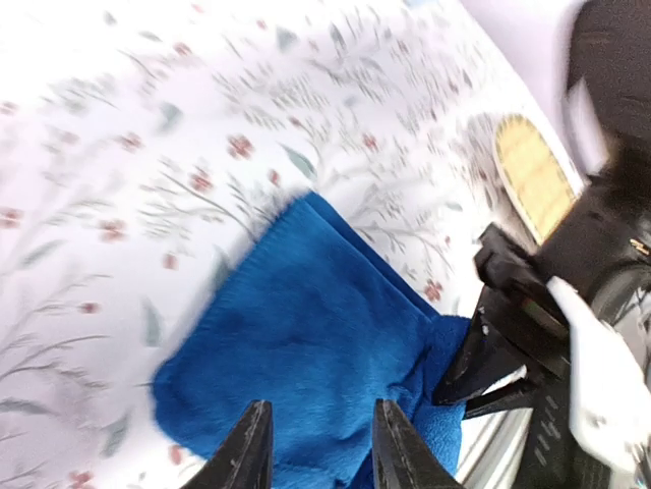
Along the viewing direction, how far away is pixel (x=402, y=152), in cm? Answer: Estimated at 27.6 centimetres.
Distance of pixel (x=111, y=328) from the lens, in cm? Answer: Roughly 14.6 centimetres from the viewpoint.
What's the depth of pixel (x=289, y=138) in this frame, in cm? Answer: Roughly 22.8 centimetres from the viewpoint.
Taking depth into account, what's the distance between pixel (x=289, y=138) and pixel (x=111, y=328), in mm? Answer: Straight line: 161 millimetres.
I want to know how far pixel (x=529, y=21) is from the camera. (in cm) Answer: 45.8 centimetres from the camera.
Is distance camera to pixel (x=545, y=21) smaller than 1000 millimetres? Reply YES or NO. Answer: YES
